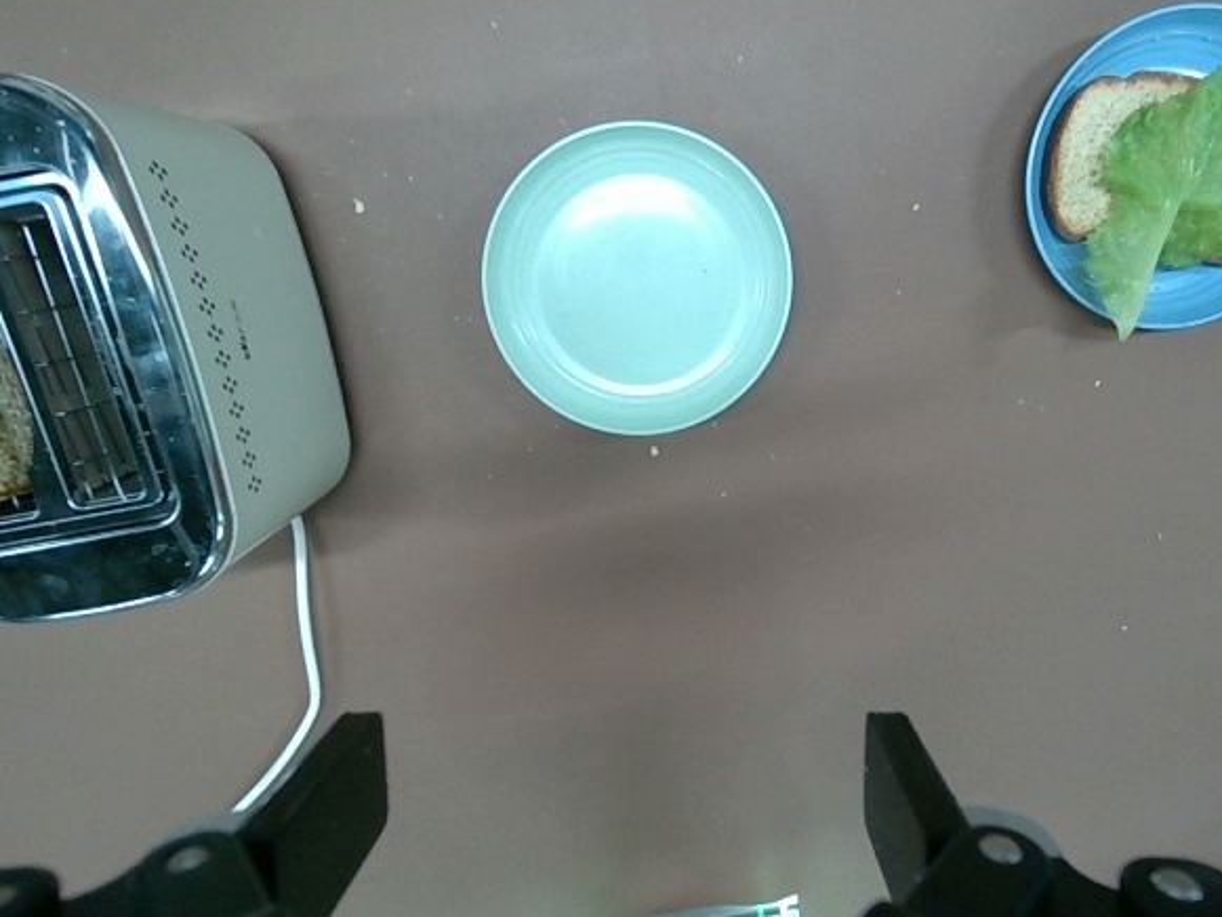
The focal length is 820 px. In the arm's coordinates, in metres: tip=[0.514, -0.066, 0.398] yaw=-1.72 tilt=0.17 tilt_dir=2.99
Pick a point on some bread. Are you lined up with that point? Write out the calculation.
Bread: at (15, 417)
Going straight down, the gripper lands at: (664, 364)
Error right in the picture ≈ -0.302 m
Error up in the picture ≈ 0.014 m, after correcting for the viewing angle (in raw pixels, the point is below the landing spot)
Picture right, in the arm's axes = (cos(yaw), sin(yaw)) = (cos(-1.72), sin(-1.72)) = (-0.149, -0.989)
Picture up, in the arm's axes = (-sin(yaw), cos(yaw)) = (0.989, -0.149)
Move = error right · picture right + error up · picture up = -0.302 · (-0.149, -0.989) + 0.014 · (0.989, -0.149) = (0.059, 0.297) m
Target = tip + move = (0.514, -0.066) + (0.059, 0.297) = (0.573, 0.231) m
Length of the move = √(0.059² + 0.297²) = 0.303 m
Lined up (within 0.02 m)? 0.303 ≥ 0.02, so no
